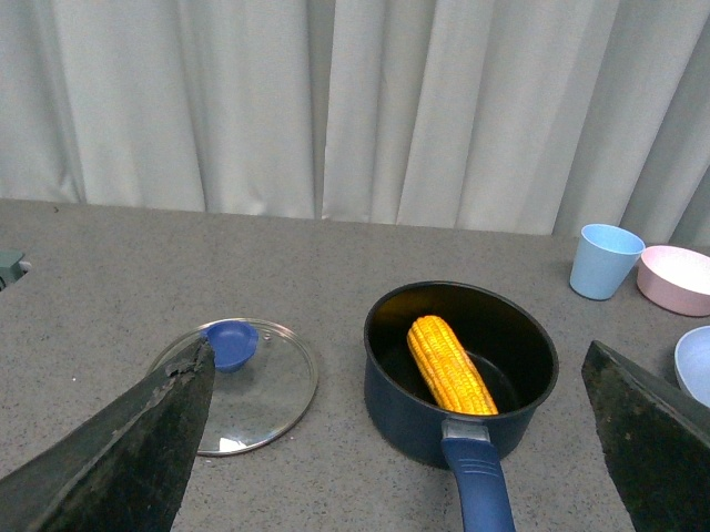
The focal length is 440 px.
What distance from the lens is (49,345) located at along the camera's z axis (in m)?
0.467

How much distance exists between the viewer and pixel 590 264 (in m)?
0.575

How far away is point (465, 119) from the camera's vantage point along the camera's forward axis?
62.5cm

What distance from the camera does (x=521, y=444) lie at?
1.314ft

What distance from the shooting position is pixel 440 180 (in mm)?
682

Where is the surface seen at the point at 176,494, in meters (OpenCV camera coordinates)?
(-0.034, 0.042, 0.084)

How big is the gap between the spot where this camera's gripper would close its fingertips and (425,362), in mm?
323

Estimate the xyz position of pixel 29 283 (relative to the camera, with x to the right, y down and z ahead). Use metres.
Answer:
(-0.411, 0.012, 0.554)

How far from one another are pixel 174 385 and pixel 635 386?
0.085 meters

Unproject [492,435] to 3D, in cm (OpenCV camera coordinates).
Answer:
(10.3, 12.1, 33.1)

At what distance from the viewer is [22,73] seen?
0.626 metres

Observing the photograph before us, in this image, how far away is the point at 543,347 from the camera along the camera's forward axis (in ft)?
1.308

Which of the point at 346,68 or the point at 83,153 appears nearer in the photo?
the point at 346,68

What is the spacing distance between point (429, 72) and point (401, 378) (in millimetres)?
401

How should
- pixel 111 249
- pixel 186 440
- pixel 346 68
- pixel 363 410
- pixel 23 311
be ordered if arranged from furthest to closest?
pixel 111 249, pixel 346 68, pixel 23 311, pixel 363 410, pixel 186 440

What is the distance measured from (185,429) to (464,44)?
1.996 feet

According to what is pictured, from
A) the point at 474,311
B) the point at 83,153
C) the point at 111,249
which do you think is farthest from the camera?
the point at 83,153

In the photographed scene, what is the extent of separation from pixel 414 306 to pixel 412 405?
13.4 cm

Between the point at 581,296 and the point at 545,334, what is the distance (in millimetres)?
246

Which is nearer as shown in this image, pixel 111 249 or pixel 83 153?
pixel 111 249

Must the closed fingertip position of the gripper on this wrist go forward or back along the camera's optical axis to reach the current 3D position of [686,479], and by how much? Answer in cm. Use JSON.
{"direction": "back", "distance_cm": 3.0}

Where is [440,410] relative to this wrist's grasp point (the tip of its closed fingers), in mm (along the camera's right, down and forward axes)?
(53, 82, 223)

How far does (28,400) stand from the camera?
0.406 meters

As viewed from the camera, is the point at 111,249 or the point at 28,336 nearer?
the point at 28,336

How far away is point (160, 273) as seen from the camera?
587mm

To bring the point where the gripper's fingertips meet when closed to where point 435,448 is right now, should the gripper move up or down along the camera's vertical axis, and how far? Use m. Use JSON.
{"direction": "down", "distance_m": 0.123}

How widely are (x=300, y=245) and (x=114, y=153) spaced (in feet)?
1.073
